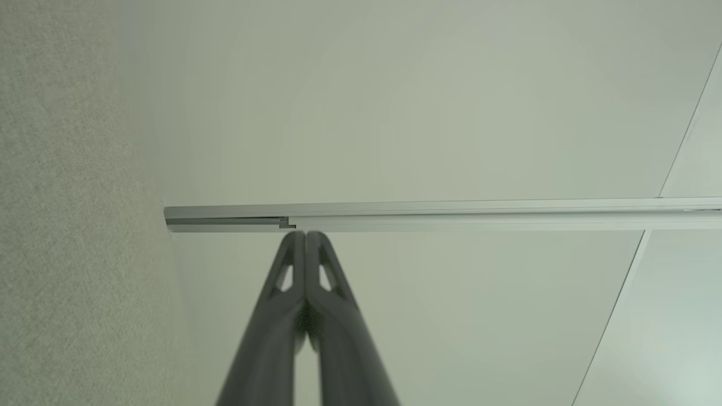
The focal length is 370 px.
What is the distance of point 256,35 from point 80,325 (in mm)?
513

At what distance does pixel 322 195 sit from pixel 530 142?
14.90 inches

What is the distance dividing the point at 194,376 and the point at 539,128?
0.668 m

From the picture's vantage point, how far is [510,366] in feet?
2.885

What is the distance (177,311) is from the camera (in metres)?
0.405

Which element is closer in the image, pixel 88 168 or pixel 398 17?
pixel 88 168

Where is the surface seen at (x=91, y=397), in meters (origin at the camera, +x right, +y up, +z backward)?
(-0.185, -0.134, -0.227)

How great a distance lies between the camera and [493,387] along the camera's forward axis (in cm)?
90.1

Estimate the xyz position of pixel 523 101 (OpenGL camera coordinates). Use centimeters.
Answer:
(26.7, 16.9, -65.5)

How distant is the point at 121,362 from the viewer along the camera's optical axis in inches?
10.63

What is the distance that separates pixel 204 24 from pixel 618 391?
1205mm

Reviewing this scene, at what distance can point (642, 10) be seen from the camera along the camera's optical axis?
2.035 feet

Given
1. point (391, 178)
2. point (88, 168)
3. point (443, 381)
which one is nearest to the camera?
point (88, 168)

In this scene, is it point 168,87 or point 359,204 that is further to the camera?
point 359,204

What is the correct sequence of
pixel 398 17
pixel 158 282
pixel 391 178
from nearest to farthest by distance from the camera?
pixel 158 282
pixel 398 17
pixel 391 178

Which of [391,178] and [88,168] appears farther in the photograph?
[391,178]

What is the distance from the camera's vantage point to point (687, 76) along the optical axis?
2.202ft

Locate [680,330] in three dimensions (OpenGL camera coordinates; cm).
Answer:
(71.1, -28.5, -88.0)

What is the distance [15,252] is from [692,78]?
920 millimetres

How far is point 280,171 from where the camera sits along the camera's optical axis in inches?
27.25

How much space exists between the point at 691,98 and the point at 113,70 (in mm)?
866

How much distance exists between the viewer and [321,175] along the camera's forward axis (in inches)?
27.68

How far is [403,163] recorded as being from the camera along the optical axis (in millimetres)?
689
